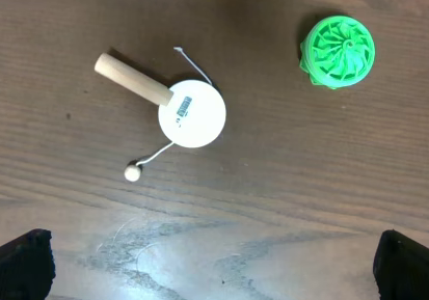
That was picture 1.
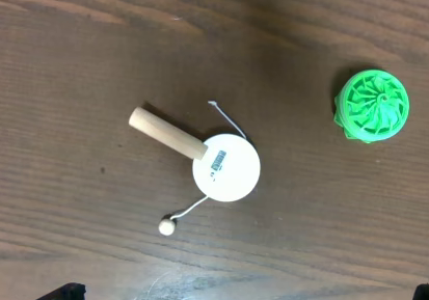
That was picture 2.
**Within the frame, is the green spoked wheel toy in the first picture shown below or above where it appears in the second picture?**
Above.

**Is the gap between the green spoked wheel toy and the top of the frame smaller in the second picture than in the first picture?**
No.

